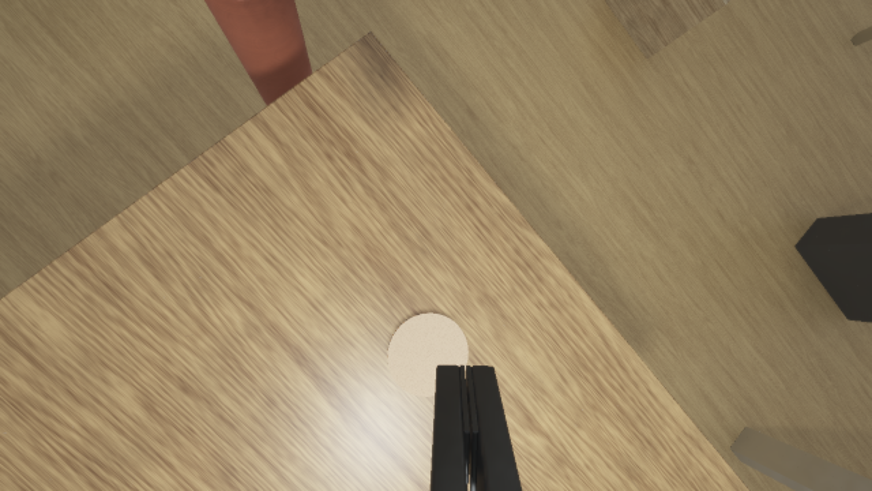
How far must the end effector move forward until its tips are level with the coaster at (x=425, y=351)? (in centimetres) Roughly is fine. About 22 centimetres.
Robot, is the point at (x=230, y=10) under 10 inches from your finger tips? No.
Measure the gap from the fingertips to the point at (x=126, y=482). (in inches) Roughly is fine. About 15 inches from the point at (x=126, y=482).
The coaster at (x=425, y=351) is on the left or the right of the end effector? Pretty sure it's left.
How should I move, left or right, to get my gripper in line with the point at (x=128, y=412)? Left, I think.
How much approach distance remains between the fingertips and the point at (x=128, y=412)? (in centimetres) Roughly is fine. Approx. 15 centimetres.
